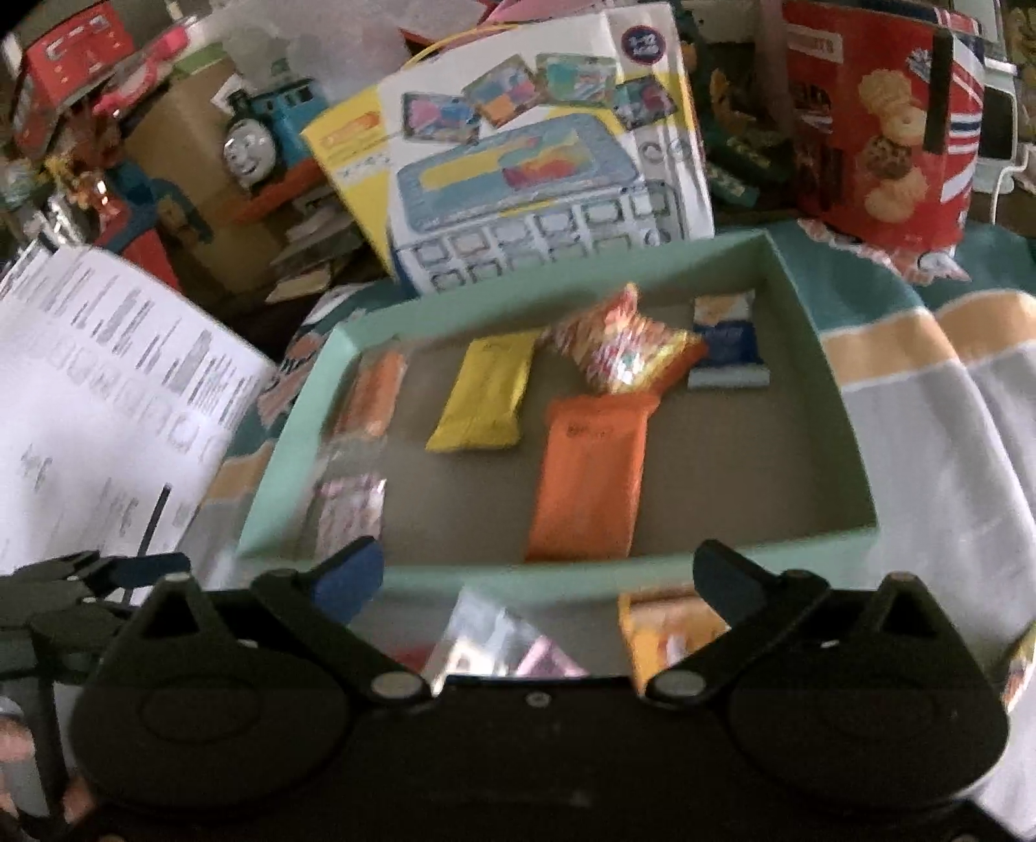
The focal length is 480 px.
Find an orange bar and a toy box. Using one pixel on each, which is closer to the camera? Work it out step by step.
Orange bar: pixel (593, 477), depth: about 26.1 cm
Toy box: pixel (538, 149), depth: about 33.0 cm
Comparison: 26.1 < 33.0
Closer to the camera: orange bar
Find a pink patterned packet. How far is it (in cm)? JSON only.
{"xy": [347, 515], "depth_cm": 32.7}
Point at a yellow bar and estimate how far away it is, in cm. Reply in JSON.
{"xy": [486, 396], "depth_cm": 33.8}
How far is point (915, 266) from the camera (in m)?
0.303
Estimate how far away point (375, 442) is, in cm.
37.3
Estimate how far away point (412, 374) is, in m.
0.415
